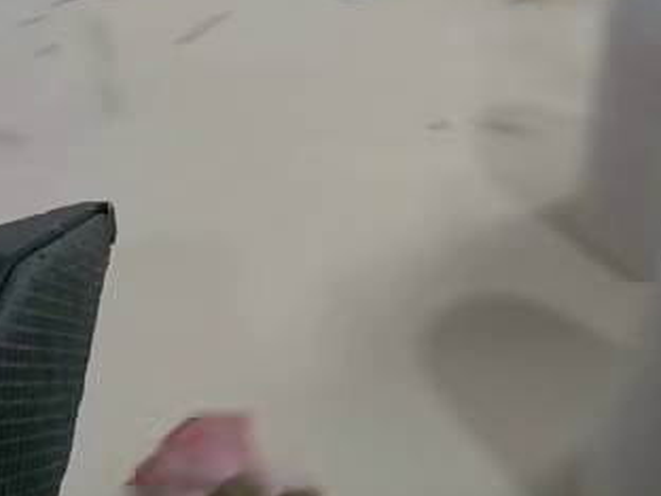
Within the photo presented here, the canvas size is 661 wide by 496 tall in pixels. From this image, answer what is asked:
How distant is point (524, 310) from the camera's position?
31.0 centimetres

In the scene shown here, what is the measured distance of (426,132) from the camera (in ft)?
1.348

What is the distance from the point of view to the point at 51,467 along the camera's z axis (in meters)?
0.083

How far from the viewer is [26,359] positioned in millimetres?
77

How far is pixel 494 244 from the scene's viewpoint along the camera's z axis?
34.2cm

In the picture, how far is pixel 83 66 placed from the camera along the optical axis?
0.484 metres
